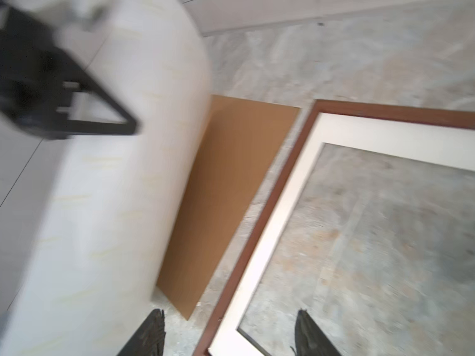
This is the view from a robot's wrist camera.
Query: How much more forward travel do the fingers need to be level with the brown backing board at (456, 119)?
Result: Roughly 8.9 in.
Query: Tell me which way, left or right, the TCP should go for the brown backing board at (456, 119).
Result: Right for the brown backing board at (456, 119).
